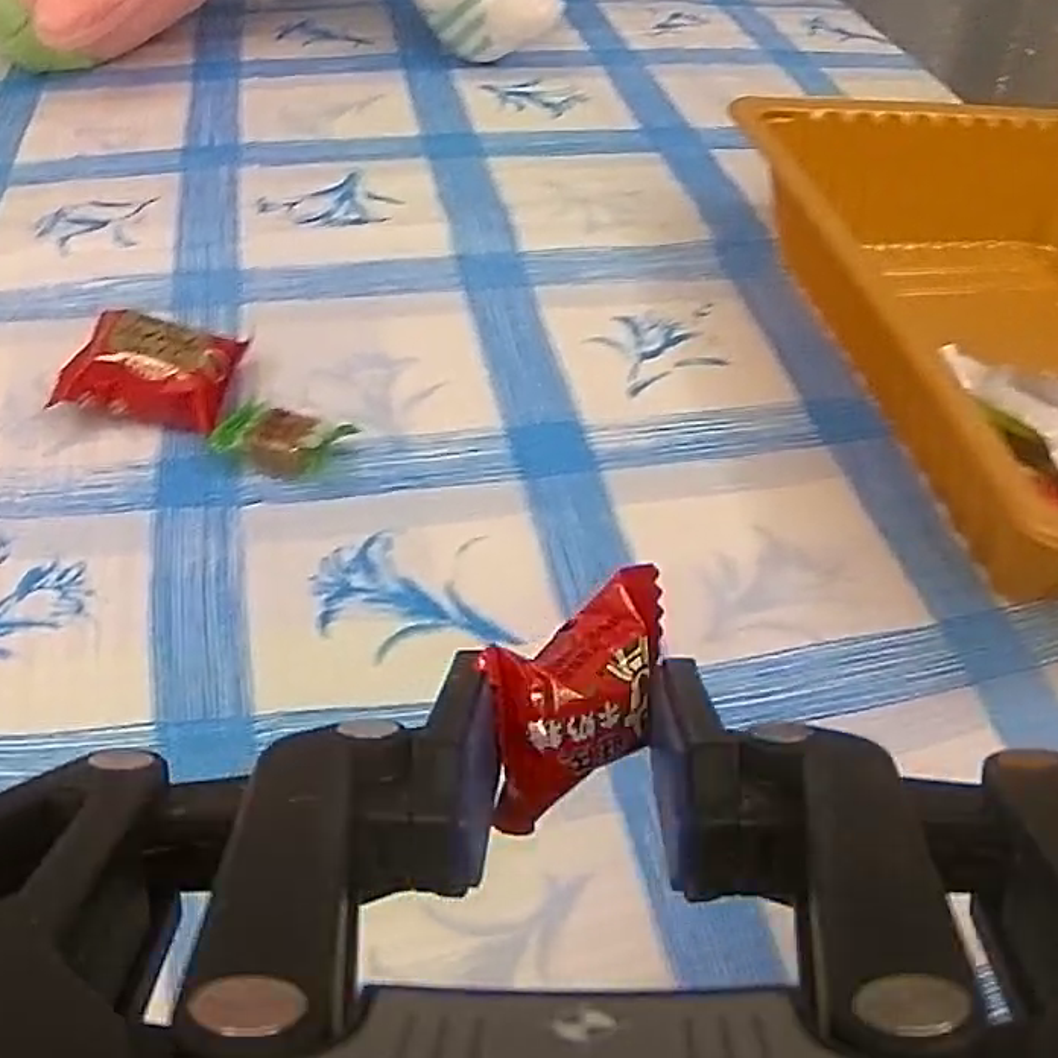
<question>If the tray seen at (1011, 236) were nudged toward the picture's centre line, which way would it travel, left or right?</question>
<answer>left</answer>
<question>Which side, right or left, should the arm veer to deliberately nudge the tray seen at (1011, 236)?</question>
<answer>right</answer>
